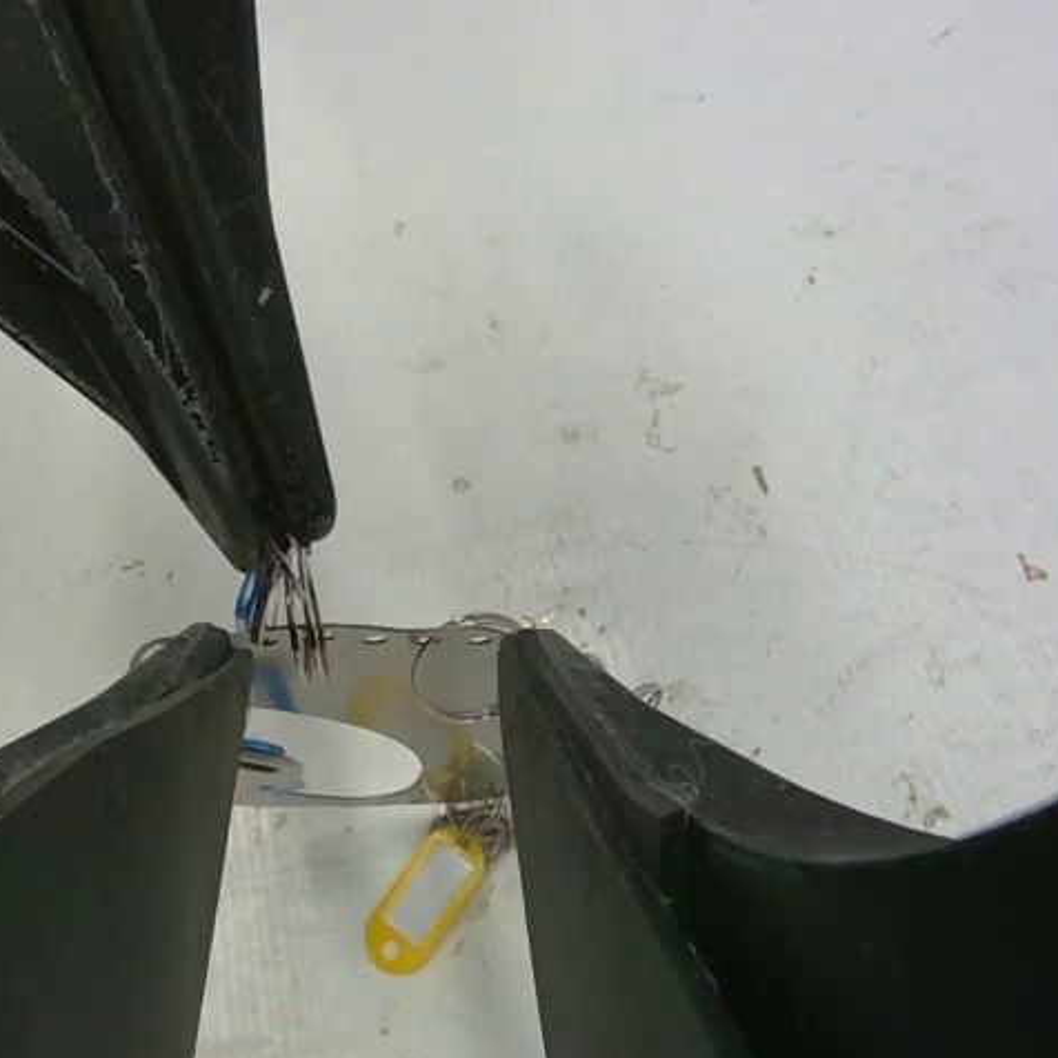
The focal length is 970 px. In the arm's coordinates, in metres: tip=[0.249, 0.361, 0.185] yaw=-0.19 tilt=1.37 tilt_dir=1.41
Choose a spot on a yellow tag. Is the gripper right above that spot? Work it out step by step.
Yellow tag: pixel (410, 923)
Going straight down, the gripper lands at: (384, 692)
Offset right in the picture ≈ -0.015 m, after correcting for the viewing angle (in raw pixels, the point is right of the landing spot)
Offset up in the picture ≈ -0.019 m
Picture right, in the arm's axes = (cos(yaw), sin(yaw)) = (cos(-0.19), sin(-0.19)) = (0.982, -0.189)
Picture up, in the arm's axes = (-sin(yaw), cos(yaw)) = (0.189, 0.982)
Move = offset right × picture right + offset up × picture up = -0.015 × (0.982, -0.189) + (-0.019) × (0.189, 0.982) = (-0.018, -0.016) m
New position = tip + move = (0.249, 0.361) + (-0.018, -0.016) = (0.231, 0.345) m
Length of the move = √((-0.018)² + (-0.016)²) = 0.024 m
Lined up (within 0.02 m)? 0.024 ≥ 0.02, so no
